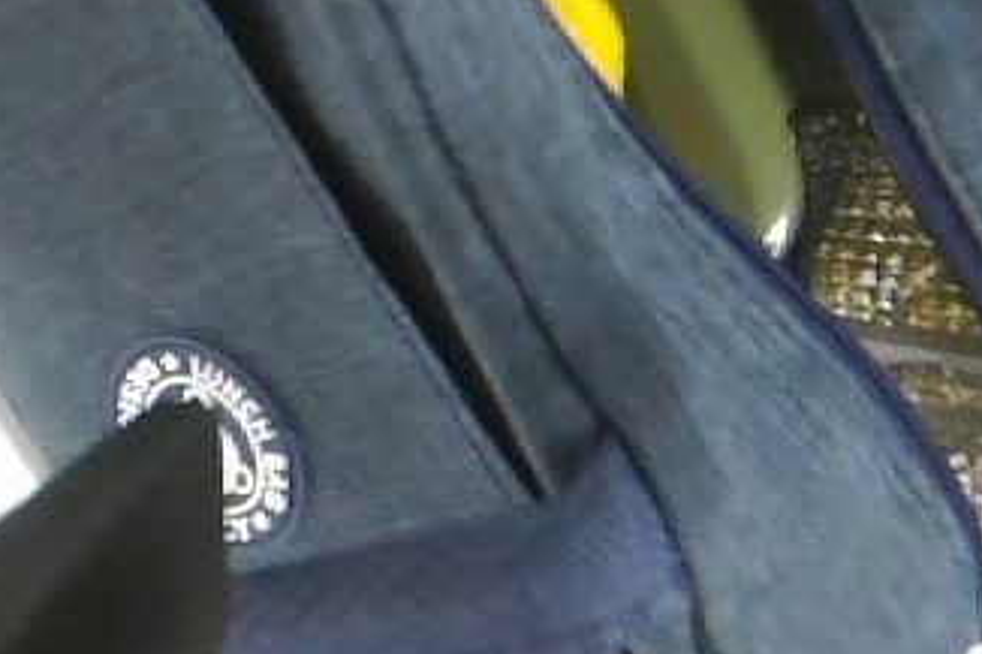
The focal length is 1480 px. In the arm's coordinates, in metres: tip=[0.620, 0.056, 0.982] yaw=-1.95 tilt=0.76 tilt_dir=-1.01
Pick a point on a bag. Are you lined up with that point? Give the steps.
Bag: pixel (631, 408)
Spot straight below the gripper: (482, 535)
Offset right in the picture ≈ 0.022 m
Offset up in the picture ≈ 0.013 m
Picture right, in the arm's axes = (cos(yaw), sin(yaw)) = (cos(-1.95), sin(-1.95)) = (-0.370, -0.929)
Picture up, in the arm's axes = (-sin(yaw), cos(yaw)) = (0.929, -0.370)
Move = offset right · picture right + offset up · picture up = 0.022 · (-0.370, -0.929) + 0.013 · (0.929, -0.370) = (0.004, -0.025) m
Goal = tip + move = (0.620, 0.056) + (0.004, -0.025) = (0.624, 0.031) m
Length of the move = √(0.004² + (-0.025)²) = 0.025 m
Lined up (within 0.02 m)? 0.025 ≥ 0.02, so no
